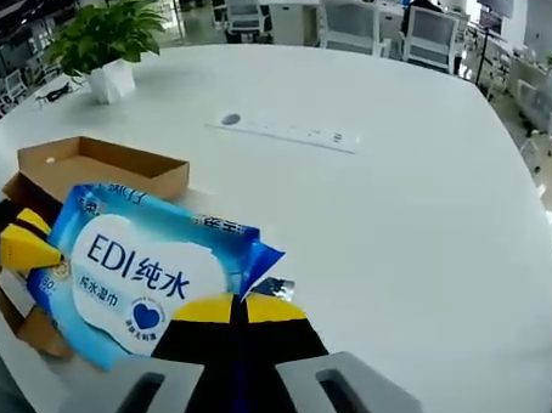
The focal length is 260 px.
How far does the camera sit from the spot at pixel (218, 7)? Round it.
approximately 256cm
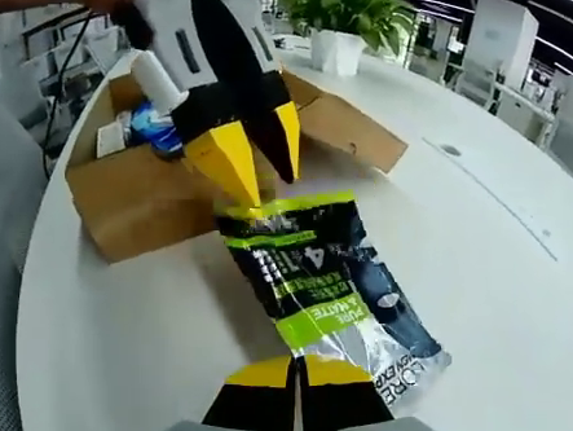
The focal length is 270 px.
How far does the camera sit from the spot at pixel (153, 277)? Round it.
approximately 19cm
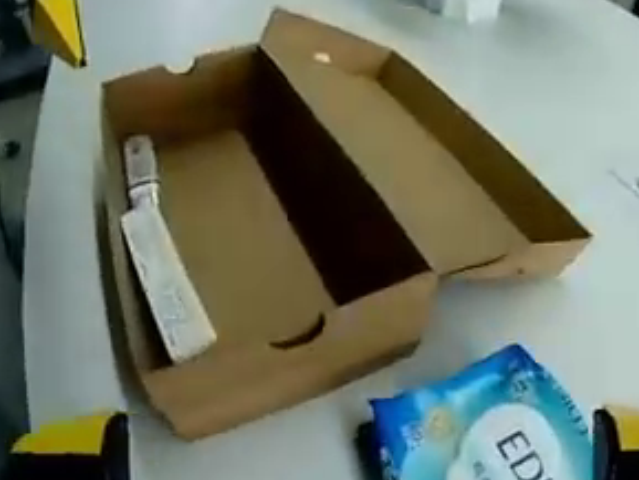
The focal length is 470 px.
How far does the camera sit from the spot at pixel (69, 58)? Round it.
approximately 19cm
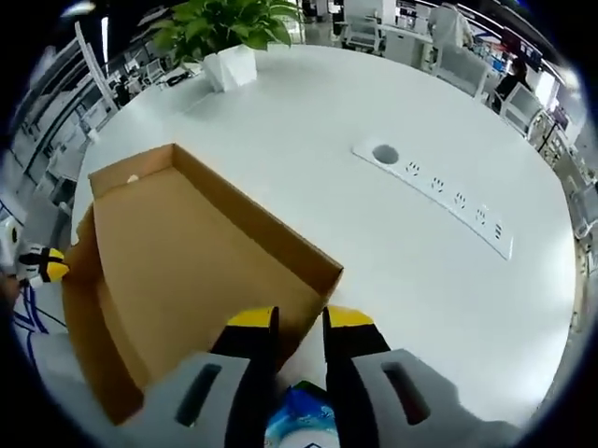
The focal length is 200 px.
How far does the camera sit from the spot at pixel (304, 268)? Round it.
approximately 17cm
